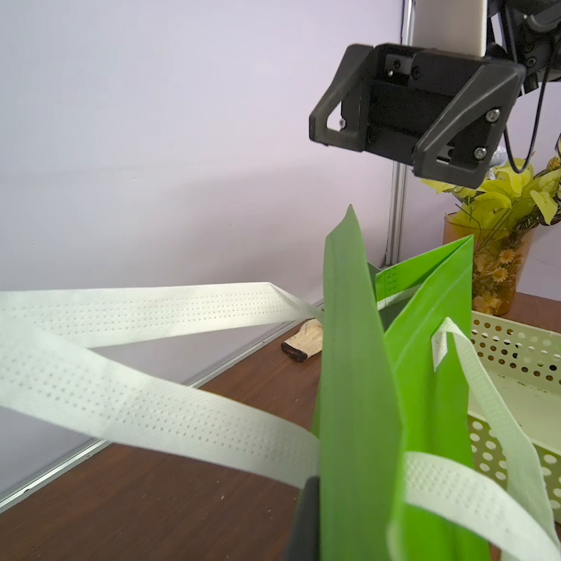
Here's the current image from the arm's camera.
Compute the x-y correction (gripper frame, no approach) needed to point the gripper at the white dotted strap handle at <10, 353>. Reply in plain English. Move the gripper 8.8 centimeters left and 3.6 centimeters up.
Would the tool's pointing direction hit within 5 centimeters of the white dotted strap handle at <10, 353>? no
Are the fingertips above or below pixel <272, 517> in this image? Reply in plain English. The fingertips appear above pixel <272, 517> in the image.
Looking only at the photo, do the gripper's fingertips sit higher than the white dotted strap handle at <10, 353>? No.
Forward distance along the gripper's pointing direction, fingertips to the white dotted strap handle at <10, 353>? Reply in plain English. About 1.2 centimeters along the axis.
